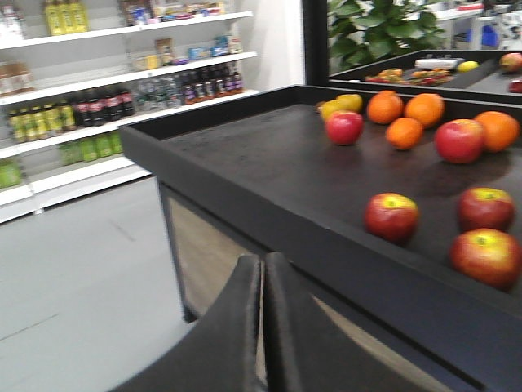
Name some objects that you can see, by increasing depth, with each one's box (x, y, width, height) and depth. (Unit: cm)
red apple: [450, 229, 72, 62], 44.5 cm
red apple: [365, 193, 54, 52], 55.4 cm
red apple: [458, 187, 57, 45], 55.6 cm
red apple: [435, 119, 49, 44], 82.7 cm
orange fruit: [474, 111, 46, 42], 85.8 cm
orange fruit: [386, 118, 37, 32], 94.5 cm
red apple: [325, 110, 39, 35], 101.8 cm
orange fruit: [405, 93, 40, 34], 107.1 cm
orange fruit: [366, 90, 38, 34], 116.0 cm
yellow fruit: [320, 100, 24, 21], 122.2 cm
yellow fruit: [336, 94, 27, 19], 126.2 cm
red apple: [499, 52, 23, 20], 156.1 cm
yellow fruit: [457, 61, 22, 12], 163.3 cm
yellow bottle: [44, 0, 20, 36], 242.6 cm

